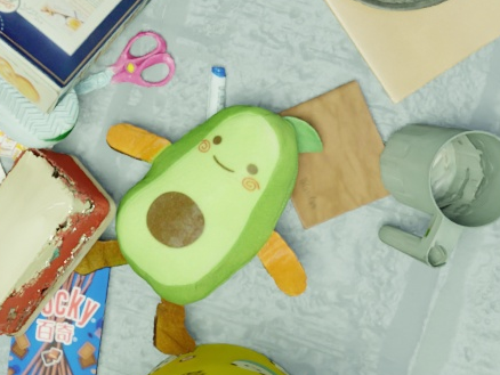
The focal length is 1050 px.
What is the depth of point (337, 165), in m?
0.973
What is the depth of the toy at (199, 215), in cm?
93.9
